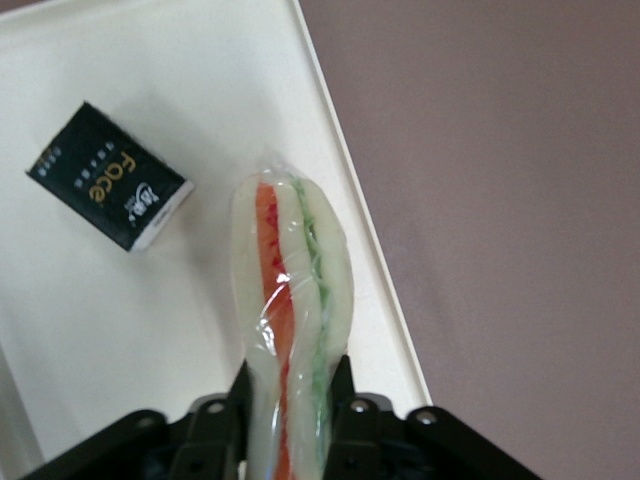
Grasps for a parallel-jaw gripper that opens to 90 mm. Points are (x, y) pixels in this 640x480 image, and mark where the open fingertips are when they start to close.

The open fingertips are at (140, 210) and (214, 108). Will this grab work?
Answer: No

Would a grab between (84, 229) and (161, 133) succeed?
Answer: Yes

